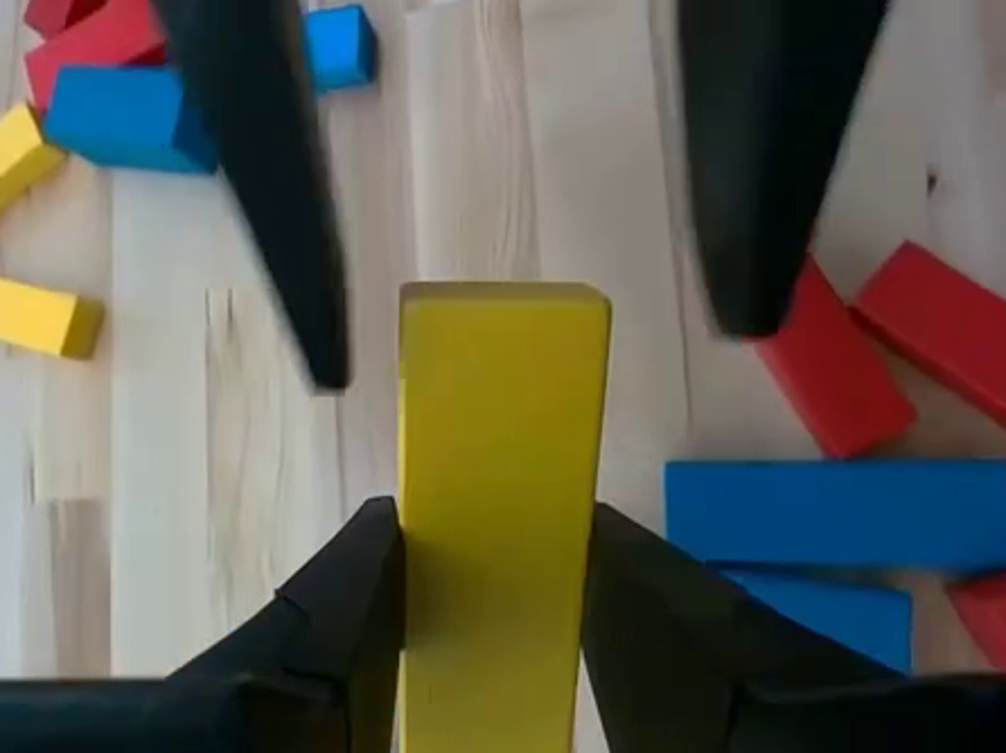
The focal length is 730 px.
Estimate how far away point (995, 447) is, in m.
0.209
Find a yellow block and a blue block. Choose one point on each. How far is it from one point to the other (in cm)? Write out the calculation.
Yellow block: pixel (504, 341), depth ≈ 8.7 cm
Blue block: pixel (921, 515), depth ≈ 19.9 cm
Gap across the image ≈ 13.3 cm
Depth gap = 19.9 − 8.7 = 11.2 cm
Distance = √(gap across the image² + depth gap²) = √(13.3² + 11.2²) = 17.4 cm
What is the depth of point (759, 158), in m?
0.075
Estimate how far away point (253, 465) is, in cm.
27.4
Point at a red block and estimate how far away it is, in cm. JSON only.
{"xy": [1000, 359], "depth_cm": 19.8}
